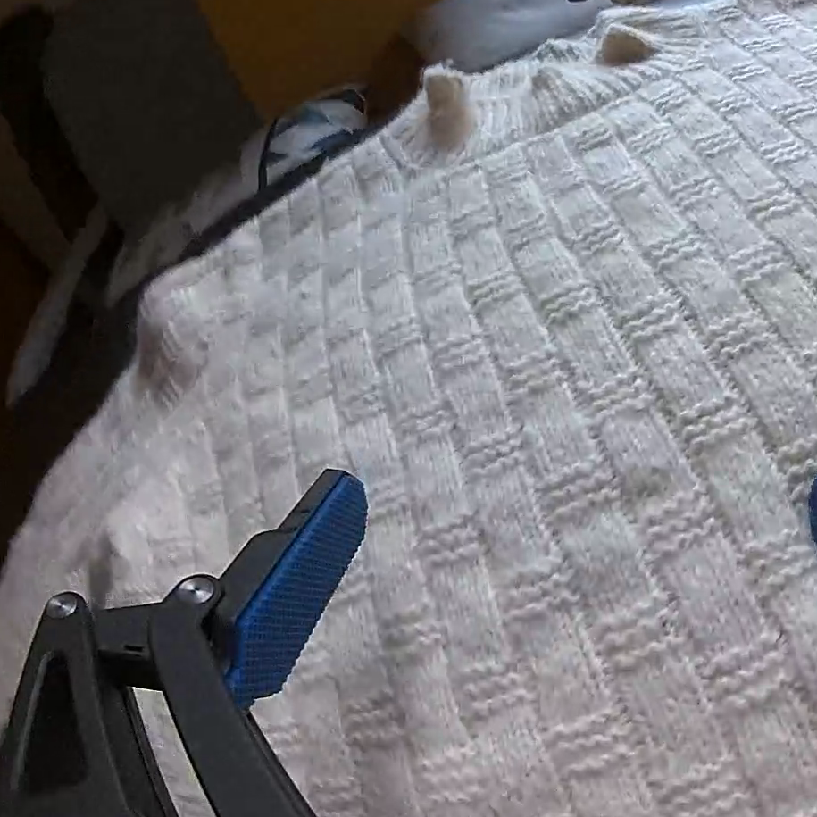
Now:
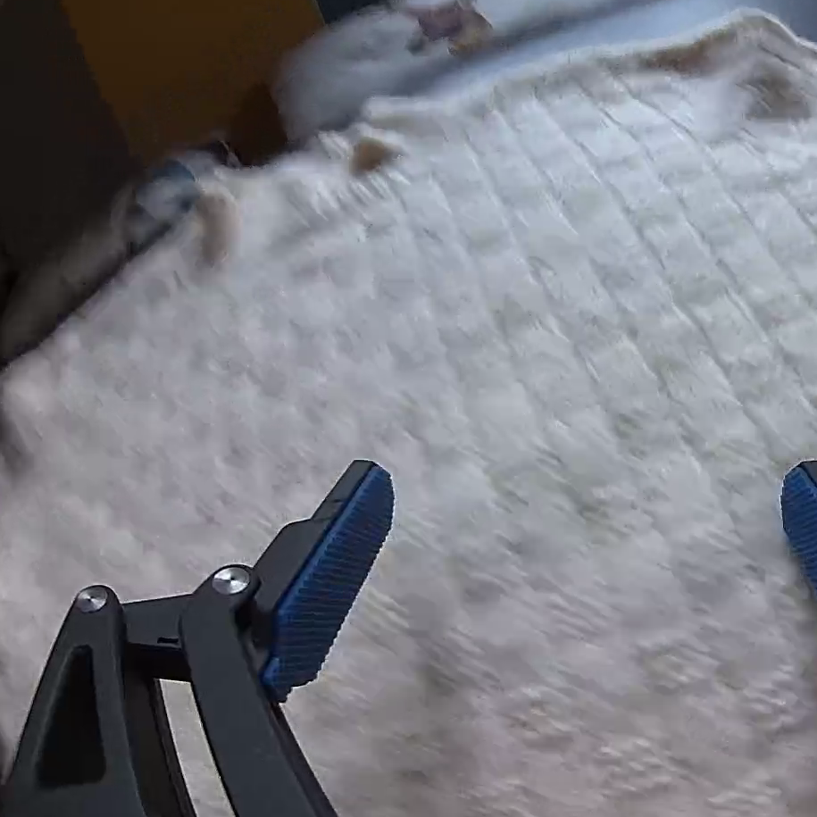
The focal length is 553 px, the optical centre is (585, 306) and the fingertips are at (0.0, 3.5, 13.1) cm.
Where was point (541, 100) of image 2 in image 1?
[786, 12]
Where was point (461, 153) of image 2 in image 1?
[720, 54]
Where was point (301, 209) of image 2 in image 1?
[557, 94]
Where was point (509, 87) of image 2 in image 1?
[752, 1]
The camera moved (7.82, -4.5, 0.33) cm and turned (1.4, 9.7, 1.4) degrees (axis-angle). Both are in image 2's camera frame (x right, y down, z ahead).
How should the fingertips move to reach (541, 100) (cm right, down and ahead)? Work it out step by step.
In image 1: (786, 12)
Lens distortion: too large to triangulate
Estimated depth ≈ 25.5 cm
Right of the camera ≈ -2.1 cm
Down from the camera ≈ -10.0 cm
From the fingertips = (right, down, depth) - fingertips = (-2.1, -10.0, 25.5) - (0.0, 3.5, 13.1) = (-2.1, -13.5, 12.4) cm
Between the fingers? no
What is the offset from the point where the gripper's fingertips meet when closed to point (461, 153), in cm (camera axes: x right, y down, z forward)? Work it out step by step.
In image 1: (720, 54)
Lens distortion: too large to triangulate
Estimated depth ≈ 24.0 cm
Right of the camera ≈ -5.6 cm
Down from the camera ≈ -7.0 cm
From the fingertips = (right, down, depth) - fingertips = (-5.6, -7.0, 24.0) - (0.0, 3.5, 13.1) = (-5.6, -10.5, 10.9) cm
Between the fingers? no
